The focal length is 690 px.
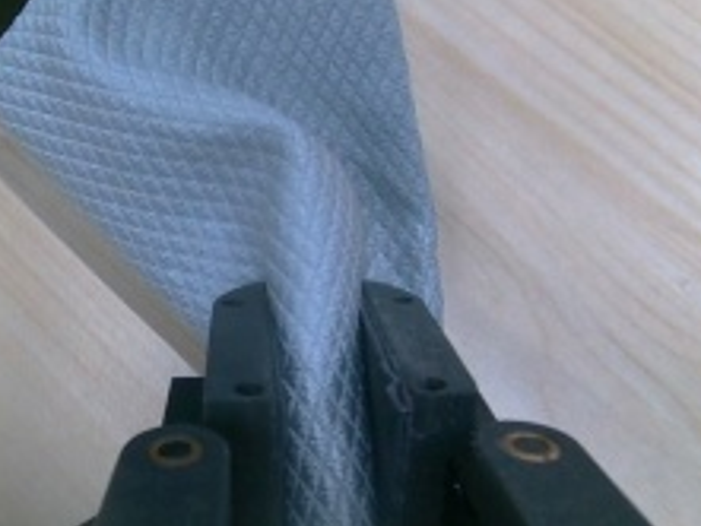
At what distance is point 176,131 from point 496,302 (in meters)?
0.068

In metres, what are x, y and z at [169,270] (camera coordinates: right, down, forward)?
(-0.029, 0.001, 0.107)

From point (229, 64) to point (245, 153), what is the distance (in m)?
0.019

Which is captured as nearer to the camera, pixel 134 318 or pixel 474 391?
pixel 474 391

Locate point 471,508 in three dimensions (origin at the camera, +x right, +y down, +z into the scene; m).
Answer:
(0.013, 0.026, 0.075)

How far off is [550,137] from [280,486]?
0.099 metres

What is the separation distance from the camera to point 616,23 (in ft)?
0.534

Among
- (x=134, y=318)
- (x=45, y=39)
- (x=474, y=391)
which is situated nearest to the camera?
(x=474, y=391)

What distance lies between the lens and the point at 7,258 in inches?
4.92

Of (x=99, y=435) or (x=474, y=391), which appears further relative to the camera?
(x=99, y=435)

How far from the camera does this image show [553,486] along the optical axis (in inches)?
2.59

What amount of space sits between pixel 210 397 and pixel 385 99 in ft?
0.205

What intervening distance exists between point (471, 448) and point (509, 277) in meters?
0.068

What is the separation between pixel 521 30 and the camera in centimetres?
15.9

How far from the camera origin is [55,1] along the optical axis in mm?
98

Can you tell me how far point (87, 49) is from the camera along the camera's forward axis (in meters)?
0.103

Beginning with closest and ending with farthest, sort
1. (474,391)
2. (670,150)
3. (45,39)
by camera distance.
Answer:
(474,391) → (45,39) → (670,150)

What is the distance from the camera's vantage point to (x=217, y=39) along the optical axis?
0.109 m

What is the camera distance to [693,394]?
5.25 inches

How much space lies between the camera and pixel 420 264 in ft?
0.393

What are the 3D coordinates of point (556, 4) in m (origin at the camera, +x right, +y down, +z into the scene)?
(0.044, -0.057, 0.163)

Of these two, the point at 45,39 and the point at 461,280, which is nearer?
the point at 45,39

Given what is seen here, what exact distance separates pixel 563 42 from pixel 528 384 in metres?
0.077
